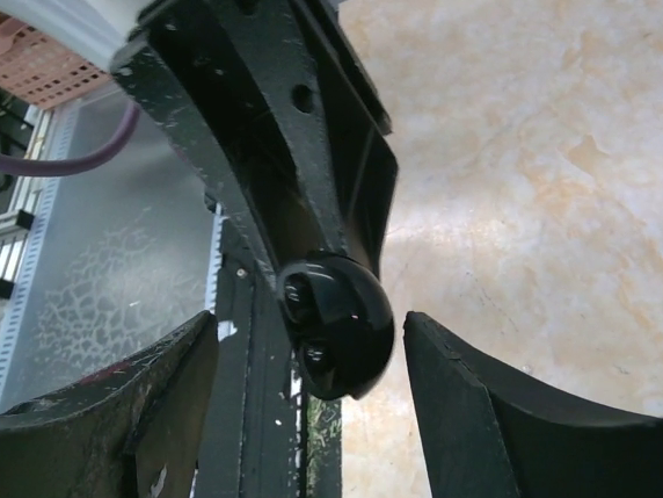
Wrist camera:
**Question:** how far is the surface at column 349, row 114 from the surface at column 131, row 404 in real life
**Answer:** 13.2 cm

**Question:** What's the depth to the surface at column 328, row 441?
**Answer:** 41.2 cm

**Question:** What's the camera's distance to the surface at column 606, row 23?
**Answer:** 45.3 cm

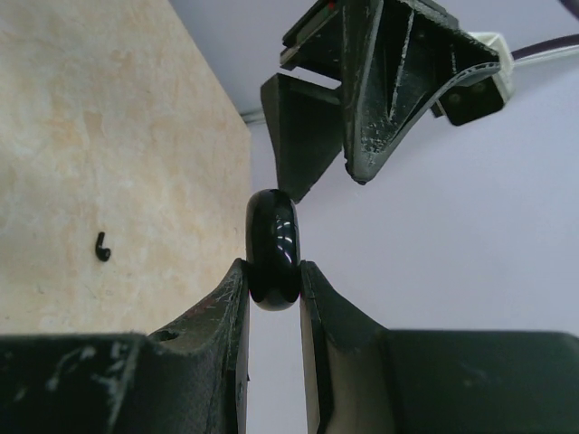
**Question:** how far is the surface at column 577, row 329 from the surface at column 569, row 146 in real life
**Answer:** 34.8 cm

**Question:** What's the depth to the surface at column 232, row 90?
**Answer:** 86.5 cm

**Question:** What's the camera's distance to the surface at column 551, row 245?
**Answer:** 62.5 cm

